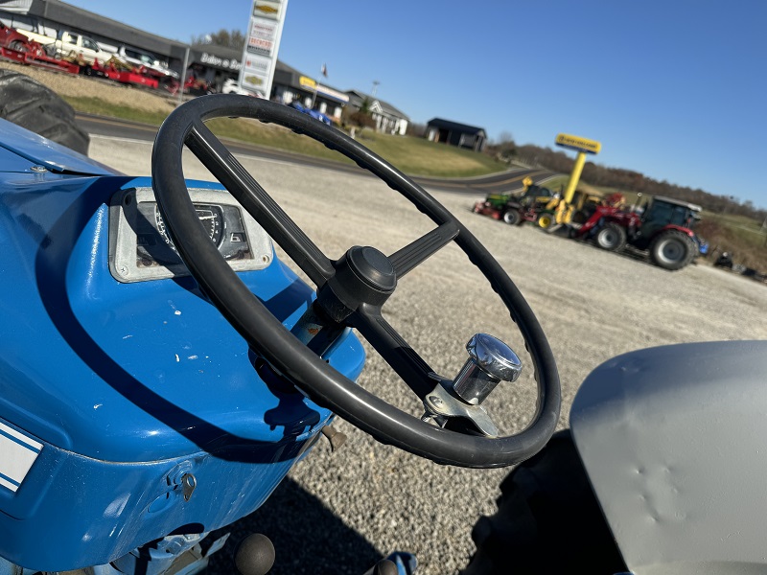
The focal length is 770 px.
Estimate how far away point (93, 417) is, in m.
0.617
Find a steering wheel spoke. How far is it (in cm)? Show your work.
Pixel: (259, 203)
Edge pixels: (192, 126), (328, 278)
Apparent size = sqrt((328 - 192)**2 + (278 - 126)**2) = 204 px
Physical size ~ 16.5 cm
Depth = focal length * physical size / apparent size = 770 * 16.5 / 204 = 62.3 cm
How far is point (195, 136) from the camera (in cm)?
62.8
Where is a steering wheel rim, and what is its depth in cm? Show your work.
Pixel: (324, 272)
Edge pixels: (160, 128), (528, 456)
Apparent size = sqrt((528 - 160)**2 + (456 - 128)**2) = 493 px
Physical size ~ 38.5 cm
Depth = focal length * physical size / apparent size = 770 * 38.5 / 493 = 60.1 cm
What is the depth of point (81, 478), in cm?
61.9
